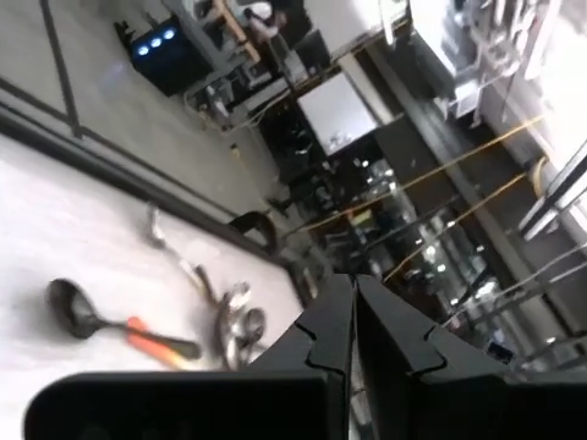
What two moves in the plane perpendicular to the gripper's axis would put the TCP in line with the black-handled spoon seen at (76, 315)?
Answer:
You'd move 16.6 centimetres to the left and 8.8 centimetres down.
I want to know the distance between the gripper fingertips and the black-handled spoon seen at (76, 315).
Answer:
It measures 22.3 centimetres.
